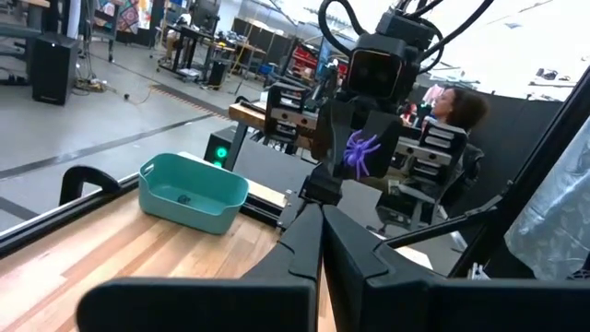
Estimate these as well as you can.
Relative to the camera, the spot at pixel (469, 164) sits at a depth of 1.992 m.
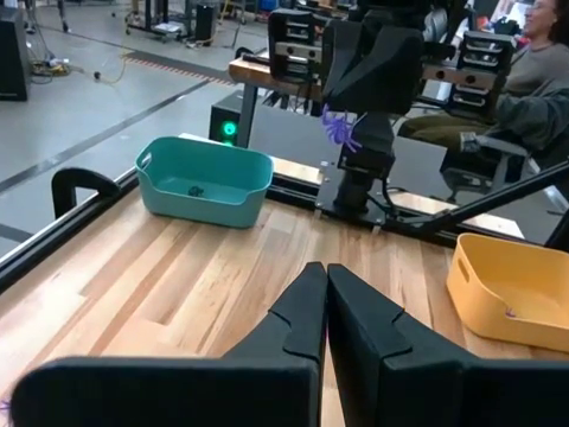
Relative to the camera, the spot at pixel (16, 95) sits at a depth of 3.102 m.
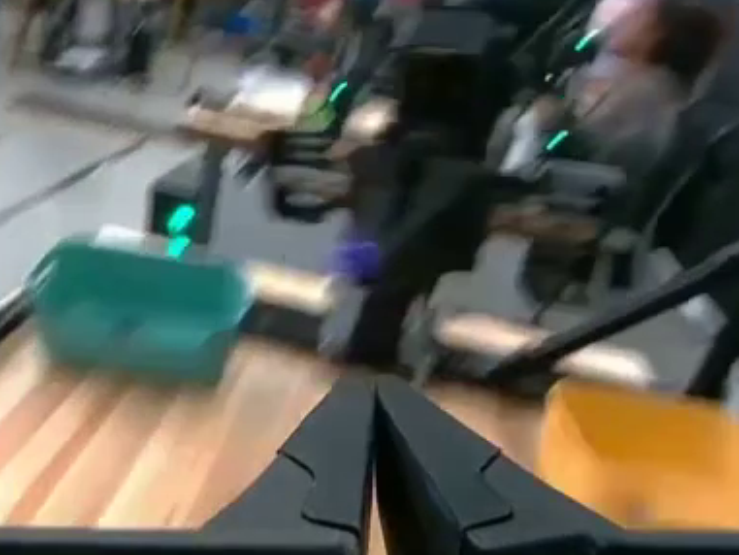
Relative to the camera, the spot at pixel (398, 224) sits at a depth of 0.293 m.
